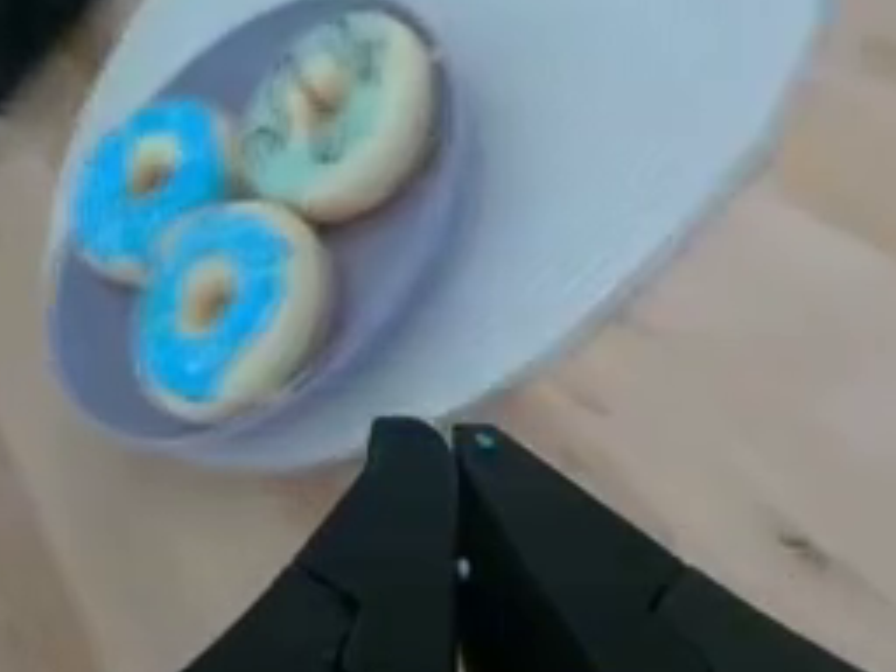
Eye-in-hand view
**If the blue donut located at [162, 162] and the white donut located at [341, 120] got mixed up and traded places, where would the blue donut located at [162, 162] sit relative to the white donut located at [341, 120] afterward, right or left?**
Right.

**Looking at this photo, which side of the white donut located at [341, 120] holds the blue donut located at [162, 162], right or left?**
Left.

